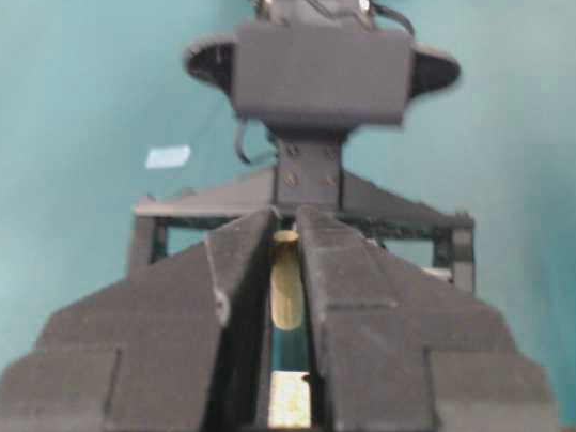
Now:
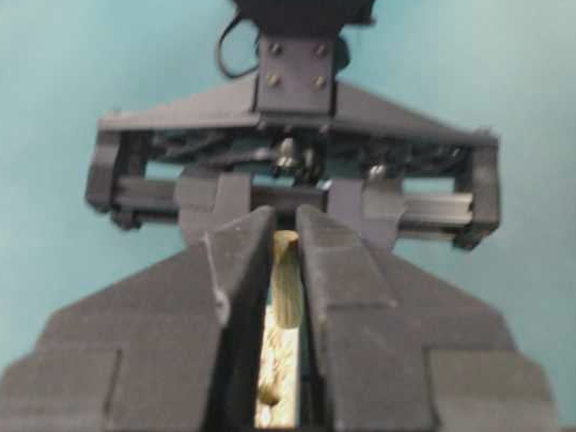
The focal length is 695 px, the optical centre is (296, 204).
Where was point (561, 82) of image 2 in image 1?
[518, 124]
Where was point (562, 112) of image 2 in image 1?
[518, 157]
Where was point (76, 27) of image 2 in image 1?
[63, 44]
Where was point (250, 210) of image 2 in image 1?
hidden
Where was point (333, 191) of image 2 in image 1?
hidden
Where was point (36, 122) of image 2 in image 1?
[32, 153]
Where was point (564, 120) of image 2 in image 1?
[519, 165]
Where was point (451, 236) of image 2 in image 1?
hidden
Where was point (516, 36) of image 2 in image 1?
[480, 72]
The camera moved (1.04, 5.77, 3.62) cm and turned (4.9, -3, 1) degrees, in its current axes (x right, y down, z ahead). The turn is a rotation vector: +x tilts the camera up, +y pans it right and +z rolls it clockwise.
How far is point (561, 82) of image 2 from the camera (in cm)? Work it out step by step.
Same point in image 1: (518, 124)
Lens distortion: small
With the camera's turn undone = (518, 124) rotated by (-4.9, 3, -1) degrees = (556, 179)
Shift in y = 179 - 82 = 97 px
Pixels from centre = 179 - 204 = -25 px
Depth = (focal length * move down - pixels from centre * move ahead) / shift = (695 * 5.77 - (-25) * 3.62) / 97 = (4010.15 - (-90.5)) / 97 = 4100.65 / 97 = 42.3 cm
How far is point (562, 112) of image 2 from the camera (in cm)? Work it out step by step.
Same point in image 1: (518, 157)
Lens distortion: small
With the camera's turn undone = (518, 157) rotated by (-4.9, 3, -1) degrees = (558, 212)
Shift in y = 212 - 112 = 100 px
Pixels from centre = 212 - 204 = 8 px
Depth = (focal length * move down - pixels from centre * move ahead) / shift = (695 * 5.77 - 8 * 3.62) / 100 = (4010.15 - 28.96) / 100 = 3981.19 / 100 = 39.8 cm
